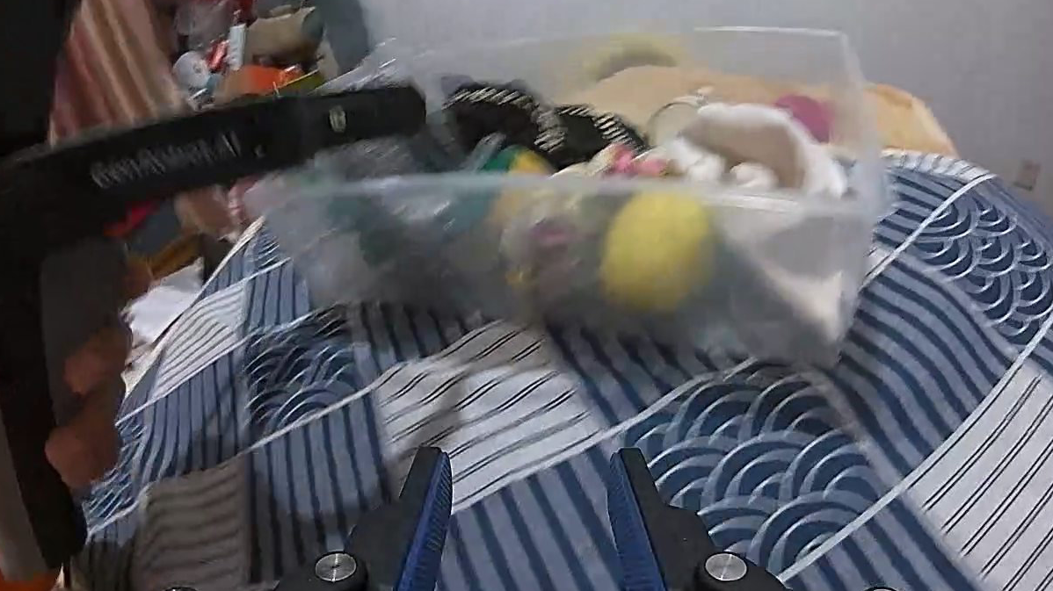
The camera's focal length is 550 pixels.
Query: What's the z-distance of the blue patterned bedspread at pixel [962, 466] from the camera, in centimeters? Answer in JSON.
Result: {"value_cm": 13.0}
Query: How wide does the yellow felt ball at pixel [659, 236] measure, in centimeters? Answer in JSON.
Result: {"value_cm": 3.5}
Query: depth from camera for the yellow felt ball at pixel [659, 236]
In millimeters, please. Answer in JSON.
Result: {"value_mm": 164}
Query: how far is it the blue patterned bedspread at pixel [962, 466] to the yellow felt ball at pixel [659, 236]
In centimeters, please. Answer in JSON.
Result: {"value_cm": 12.8}
